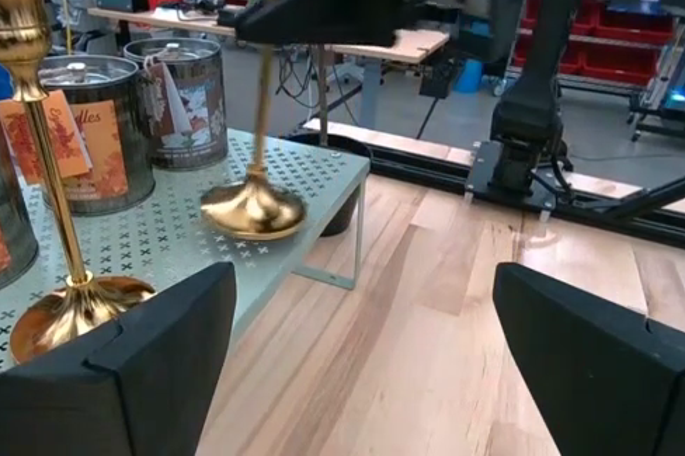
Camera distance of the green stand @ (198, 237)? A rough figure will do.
~0.29 metres.

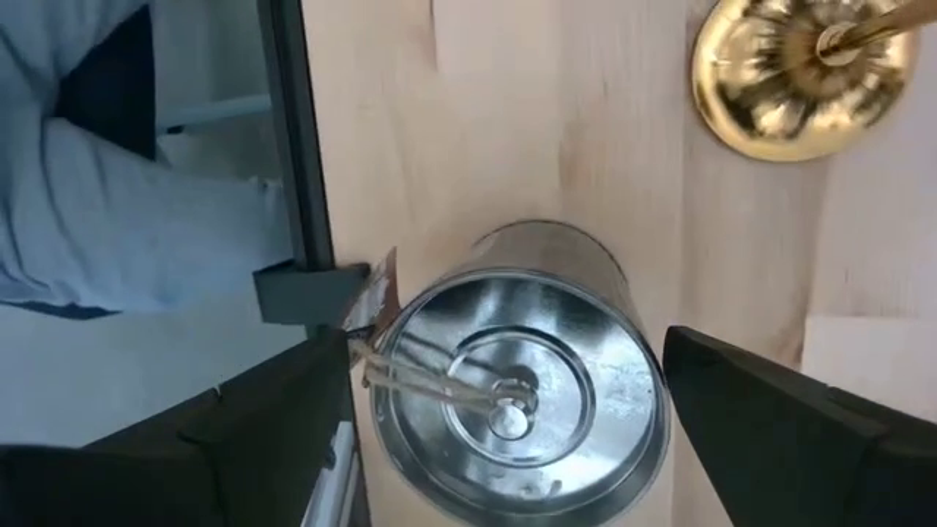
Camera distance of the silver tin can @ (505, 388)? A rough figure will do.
~0.11 metres.

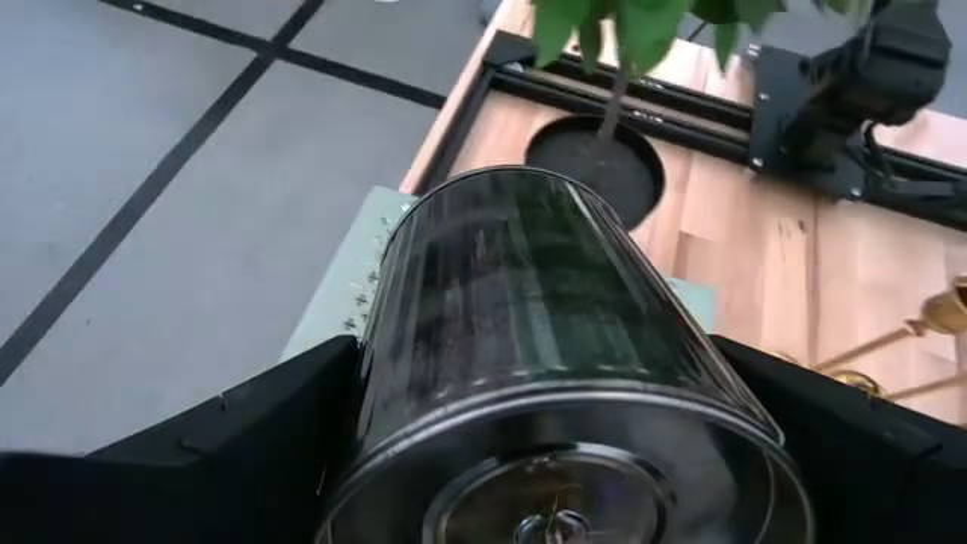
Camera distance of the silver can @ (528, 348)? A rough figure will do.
~0.07 metres.

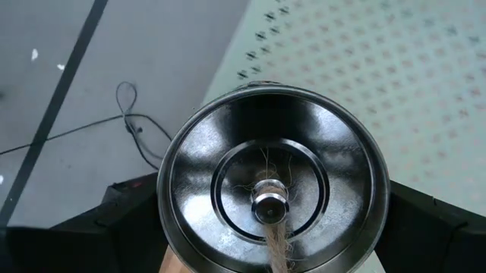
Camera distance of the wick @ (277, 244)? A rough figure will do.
~0.09 metres.

